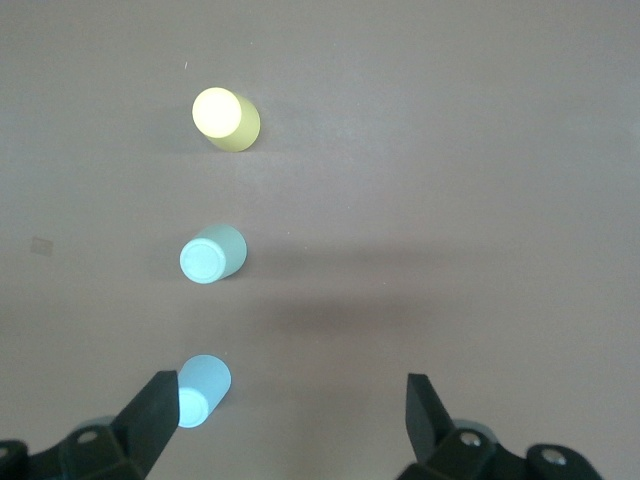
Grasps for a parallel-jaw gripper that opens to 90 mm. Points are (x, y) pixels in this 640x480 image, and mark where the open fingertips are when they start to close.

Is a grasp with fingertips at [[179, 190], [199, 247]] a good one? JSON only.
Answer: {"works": false, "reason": "finger_hits_object"}

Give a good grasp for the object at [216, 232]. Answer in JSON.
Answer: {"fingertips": [[195, 229], [231, 281]]}

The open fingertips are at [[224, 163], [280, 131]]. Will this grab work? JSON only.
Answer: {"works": false, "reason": "misses"}

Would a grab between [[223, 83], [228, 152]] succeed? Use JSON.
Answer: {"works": true}

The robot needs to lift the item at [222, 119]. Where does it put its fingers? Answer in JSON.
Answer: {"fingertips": [[210, 150], [245, 89]]}

